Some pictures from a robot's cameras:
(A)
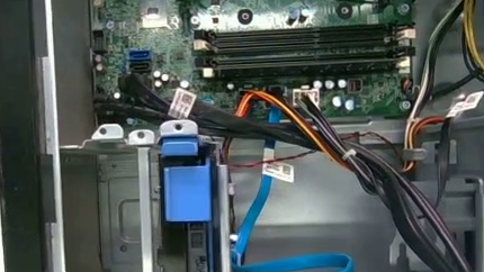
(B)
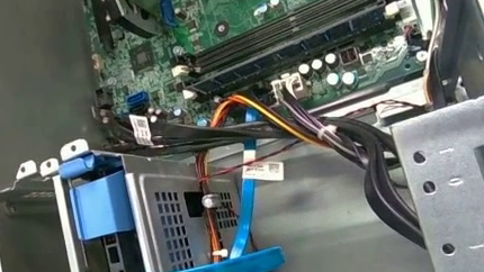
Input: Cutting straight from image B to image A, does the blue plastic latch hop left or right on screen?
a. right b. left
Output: a
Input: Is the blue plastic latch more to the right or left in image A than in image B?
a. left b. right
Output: b
